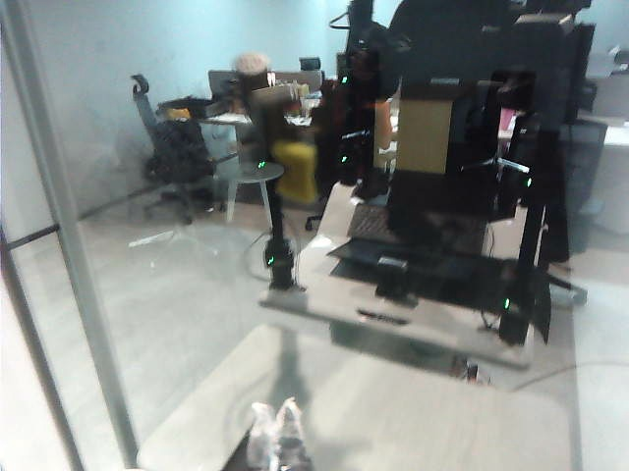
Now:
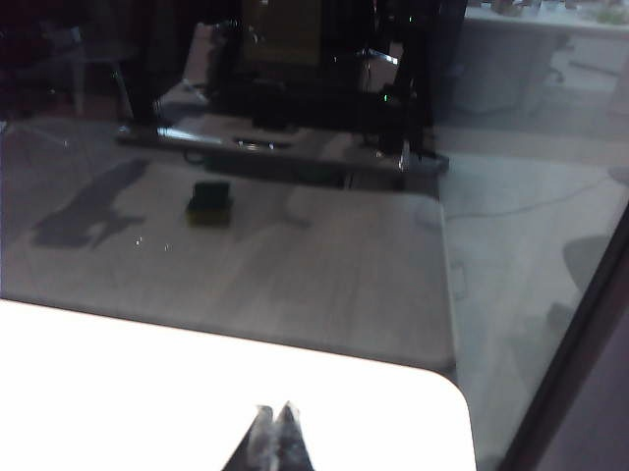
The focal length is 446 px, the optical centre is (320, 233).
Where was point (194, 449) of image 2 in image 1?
out of view
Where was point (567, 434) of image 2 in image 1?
out of view
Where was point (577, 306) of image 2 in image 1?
out of view
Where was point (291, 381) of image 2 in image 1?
out of view
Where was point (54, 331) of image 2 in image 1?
out of view
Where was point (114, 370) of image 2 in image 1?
out of view
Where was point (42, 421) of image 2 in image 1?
out of view
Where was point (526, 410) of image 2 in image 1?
out of view
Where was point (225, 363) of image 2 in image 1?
out of view
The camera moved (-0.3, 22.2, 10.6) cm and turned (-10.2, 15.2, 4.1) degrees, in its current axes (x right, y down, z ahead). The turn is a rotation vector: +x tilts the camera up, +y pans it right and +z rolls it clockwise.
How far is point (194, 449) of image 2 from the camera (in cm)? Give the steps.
In image 1: out of view, so can't triangulate
Depth by eye ≈ 46.0 cm
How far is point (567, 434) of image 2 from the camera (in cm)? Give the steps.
In image 1: out of view, so can't triangulate
Depth by eye ≈ 55.0 cm
